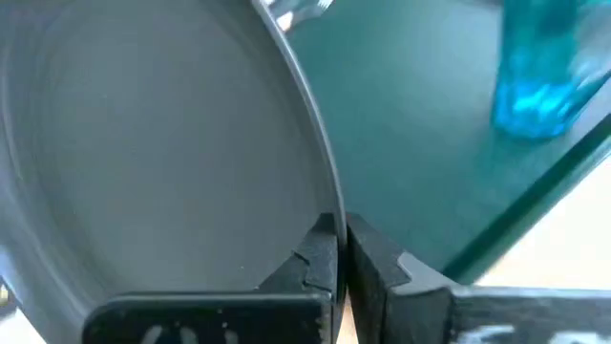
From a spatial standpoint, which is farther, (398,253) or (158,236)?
(158,236)

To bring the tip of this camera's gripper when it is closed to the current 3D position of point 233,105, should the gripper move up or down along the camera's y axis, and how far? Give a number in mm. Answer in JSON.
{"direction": "up", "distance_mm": 44}

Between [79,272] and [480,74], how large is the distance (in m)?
0.359

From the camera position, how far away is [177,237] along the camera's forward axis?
14.8 cm

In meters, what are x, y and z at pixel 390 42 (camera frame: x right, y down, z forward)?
(0.095, -0.155, 0.372)

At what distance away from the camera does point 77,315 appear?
158 mm

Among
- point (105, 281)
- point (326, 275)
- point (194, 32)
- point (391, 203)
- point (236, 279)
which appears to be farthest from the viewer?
point (391, 203)

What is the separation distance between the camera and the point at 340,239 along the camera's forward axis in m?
0.087

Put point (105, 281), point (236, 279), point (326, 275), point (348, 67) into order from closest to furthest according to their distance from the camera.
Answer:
point (326, 275) < point (236, 279) < point (105, 281) < point (348, 67)

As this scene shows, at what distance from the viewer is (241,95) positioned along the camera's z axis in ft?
0.388

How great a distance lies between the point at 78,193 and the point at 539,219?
299 mm

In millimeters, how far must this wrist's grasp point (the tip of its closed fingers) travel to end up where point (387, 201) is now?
173

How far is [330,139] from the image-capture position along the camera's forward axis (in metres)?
0.329

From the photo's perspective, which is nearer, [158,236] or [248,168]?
[248,168]

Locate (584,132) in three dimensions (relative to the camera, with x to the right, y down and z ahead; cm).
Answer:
(22.0, -3.1, 24.7)

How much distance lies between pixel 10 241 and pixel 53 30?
10.9cm

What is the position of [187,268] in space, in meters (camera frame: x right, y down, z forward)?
(-0.060, 0.047, 0.147)

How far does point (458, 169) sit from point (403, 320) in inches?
9.59

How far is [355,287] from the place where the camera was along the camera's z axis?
8.1 cm

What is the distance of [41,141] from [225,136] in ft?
0.343

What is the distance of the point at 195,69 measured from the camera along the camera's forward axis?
0.401 ft

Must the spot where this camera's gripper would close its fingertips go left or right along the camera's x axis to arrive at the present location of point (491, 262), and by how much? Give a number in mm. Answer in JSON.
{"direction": "right", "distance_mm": 120}

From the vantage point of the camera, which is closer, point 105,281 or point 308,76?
point 105,281

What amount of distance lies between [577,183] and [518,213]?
46mm

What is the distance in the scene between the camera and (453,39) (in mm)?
342

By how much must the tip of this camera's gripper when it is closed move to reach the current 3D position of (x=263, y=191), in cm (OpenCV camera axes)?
(-3.0, -1.0, 1.7)

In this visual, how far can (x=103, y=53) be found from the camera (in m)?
0.135
